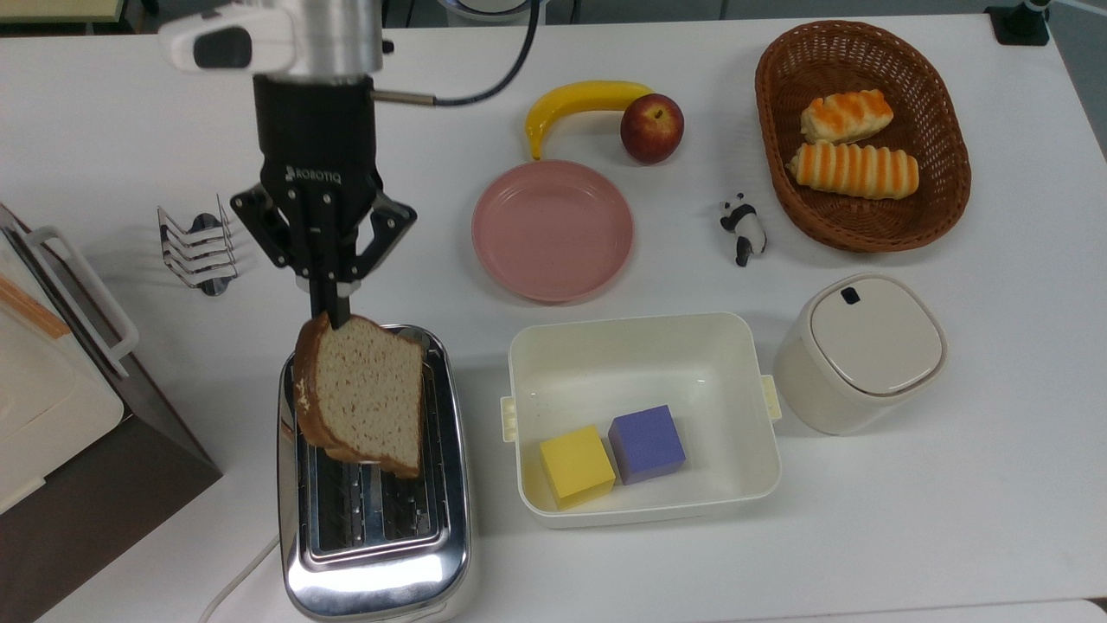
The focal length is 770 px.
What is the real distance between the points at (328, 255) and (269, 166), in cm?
7.0
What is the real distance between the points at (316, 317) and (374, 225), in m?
0.09
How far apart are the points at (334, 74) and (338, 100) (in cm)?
1.6
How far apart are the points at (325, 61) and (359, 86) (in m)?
0.05
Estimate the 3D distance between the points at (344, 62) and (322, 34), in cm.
2.1
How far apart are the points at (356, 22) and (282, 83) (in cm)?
8.1
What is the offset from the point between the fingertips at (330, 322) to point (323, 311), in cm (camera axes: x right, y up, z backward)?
-0.3, 0.8, 0.6
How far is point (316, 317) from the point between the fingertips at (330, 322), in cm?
1.4
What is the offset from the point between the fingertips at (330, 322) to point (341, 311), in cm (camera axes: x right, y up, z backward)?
1.2, 0.8, 1.4
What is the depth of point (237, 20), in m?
0.43
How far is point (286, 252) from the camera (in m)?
0.54
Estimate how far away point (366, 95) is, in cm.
49.9
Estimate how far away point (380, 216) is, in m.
0.52
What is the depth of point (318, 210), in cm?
51.4
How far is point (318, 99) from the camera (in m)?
0.47
